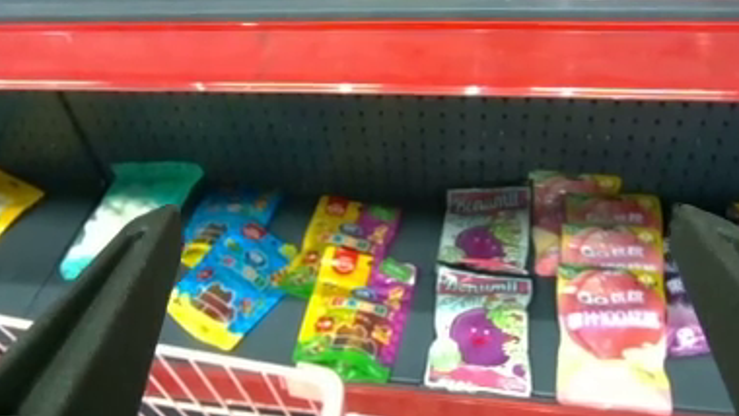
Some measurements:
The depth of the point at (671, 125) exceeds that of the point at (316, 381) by 31.9 cm.
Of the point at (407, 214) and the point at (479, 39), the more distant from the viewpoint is the point at (407, 214).
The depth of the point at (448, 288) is 72.5 cm.
